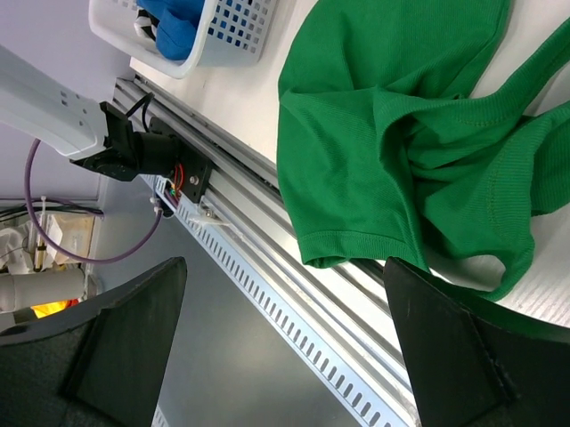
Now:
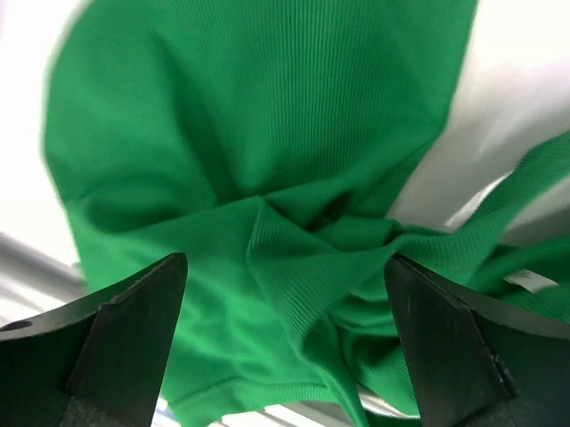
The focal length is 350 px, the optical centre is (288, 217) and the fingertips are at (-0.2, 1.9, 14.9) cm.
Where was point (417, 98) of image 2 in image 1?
[480, 17]
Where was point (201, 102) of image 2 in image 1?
[357, 42]
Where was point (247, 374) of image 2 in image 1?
[351, 226]
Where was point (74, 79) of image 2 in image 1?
[302, 38]
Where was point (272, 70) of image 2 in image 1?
[394, 16]
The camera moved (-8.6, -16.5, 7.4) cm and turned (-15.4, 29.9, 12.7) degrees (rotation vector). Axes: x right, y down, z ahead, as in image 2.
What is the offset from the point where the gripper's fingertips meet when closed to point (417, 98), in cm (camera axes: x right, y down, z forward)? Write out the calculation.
Same point in image 1: (480, 17)
Lens distortion: small
Corrected for the turn = (480, 17) rotated by (15.4, -29.9, -12.7) degrees = (237, -123)
Shift in y = -123 − 98 = -221 px
Pixels from centre = -123 − 217 = -340 px
Depth = (focal length × move down − pixels from centre × move ahead) / shift = (350 × (-16.5) − (-340) × 7.4) / (-221) = (-5775 − (-2516)) / (-221) = -3259 / (-221) = 14.7 cm
Right of the camera = (x − centre x) × depth / focal length = (417 − 288) × 14.7 / 350 = 5.4 cm
Down from the camera = (y − centre y) × depth / focal length = (98 − 217) × 14.7 / 350 = -5.0 cm
From the fingertips = (right, down, depth) − fingertips = (5.4, -5.0, 14.7) − (-0.2, 1.9, 14.9) = (5.6, -6.9, -0.2) cm
If I closed now, would that point be between the fingertips? no
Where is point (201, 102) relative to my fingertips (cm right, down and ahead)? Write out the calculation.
Same point in image 1: (357, 42)
Lens distortion: small
Corrected for the turn = (357, 42) rotated by (15.4, -29.9, -12.7) degrees = (97, -110)
Shift in y = -110 − 102 = -212 px
Pixels from centre = -110 − 217 = -327 px
Depth = (focal length × move down − pixels from centre × move ahead) / shift = (350 × (-16.5) − (-327) × 7.4) / (-212) = (-5775 − (-2419.8)) / (-212) = -3355.2 / (-212) = 15.8 cm
Right of the camera = (x − centre x) × depth / focal length = (201 − 288) × 15.8 / 350 = -3.9 cm
Down from the camera = (y − centre y) × depth / focal length = (102 − 217) × 15.8 / 350 = -5.2 cm
From the fingertips = (right, down, depth) − fingertips = (-3.9, -5.2, 15.8) − (-0.2, 1.9, 14.9) = (-3.7, -7.1, 0.9) cm
If I closed now, would that point be between the fingertips? no
